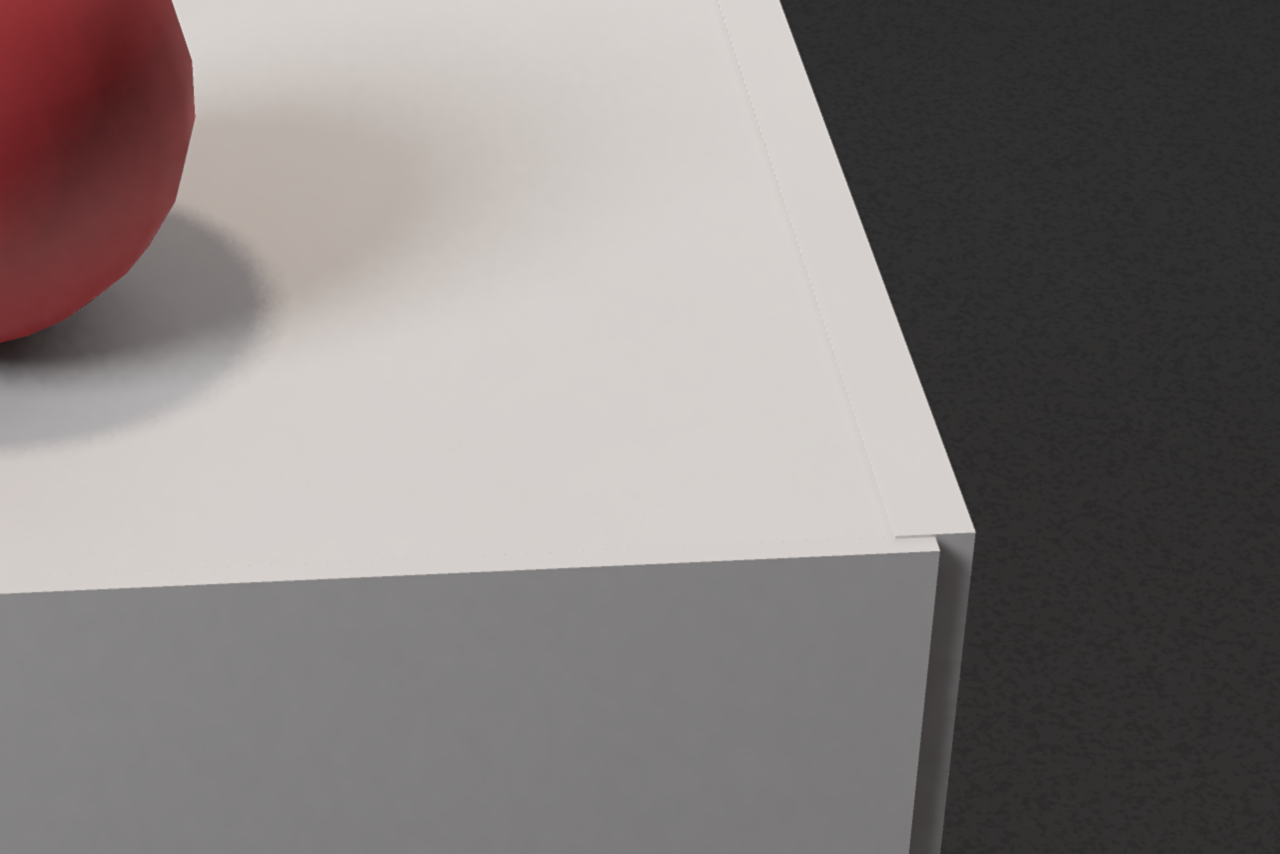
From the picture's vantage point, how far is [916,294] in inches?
62.81

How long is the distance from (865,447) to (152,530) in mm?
107

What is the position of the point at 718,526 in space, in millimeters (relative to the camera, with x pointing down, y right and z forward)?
(14, 11, 445)

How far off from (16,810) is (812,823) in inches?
4.69

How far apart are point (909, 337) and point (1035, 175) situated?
197mm

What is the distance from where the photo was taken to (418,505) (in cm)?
44.7

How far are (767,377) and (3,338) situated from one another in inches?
4.64

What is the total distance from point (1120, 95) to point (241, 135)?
131.0cm

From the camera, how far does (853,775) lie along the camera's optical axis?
1.519 feet

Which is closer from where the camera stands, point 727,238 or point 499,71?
point 727,238

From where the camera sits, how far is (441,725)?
0.448 metres

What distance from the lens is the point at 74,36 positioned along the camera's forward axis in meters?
0.442

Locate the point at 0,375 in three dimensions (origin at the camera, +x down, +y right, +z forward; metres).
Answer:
(-0.008, -0.099, 0.474)

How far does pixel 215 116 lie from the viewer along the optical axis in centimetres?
54.8

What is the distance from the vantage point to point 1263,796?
4.137 feet

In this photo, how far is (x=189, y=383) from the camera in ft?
1.553

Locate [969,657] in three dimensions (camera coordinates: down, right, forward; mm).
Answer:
(100, 143, 1334)

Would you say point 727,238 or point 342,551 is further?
point 727,238

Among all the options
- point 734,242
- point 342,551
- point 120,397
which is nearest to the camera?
point 342,551

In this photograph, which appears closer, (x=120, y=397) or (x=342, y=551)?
(x=342, y=551)

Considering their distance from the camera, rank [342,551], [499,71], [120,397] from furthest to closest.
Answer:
[499,71] → [120,397] → [342,551]

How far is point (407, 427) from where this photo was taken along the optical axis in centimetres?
46.5

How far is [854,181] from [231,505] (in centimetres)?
127.2
